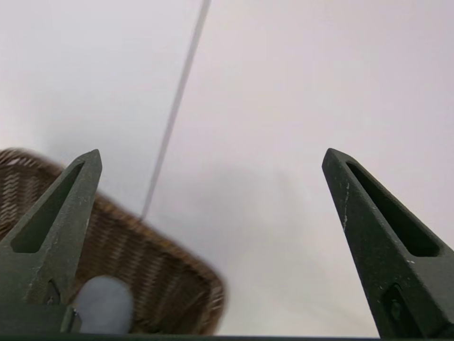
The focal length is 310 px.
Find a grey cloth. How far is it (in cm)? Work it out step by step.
Pixel: (104, 303)
Endpoints: (73, 303), (133, 305)
Span in pixels = √((133 − 73)² + (305 − 303)²) = 60 px
Real span ≈ 5.6 cm
Depth = focal length × real span / span in pixels = 310 × 5.6 / 60 = 28.9 cm
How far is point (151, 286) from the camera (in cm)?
32.0
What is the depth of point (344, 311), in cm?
24.8
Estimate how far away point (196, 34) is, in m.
0.258
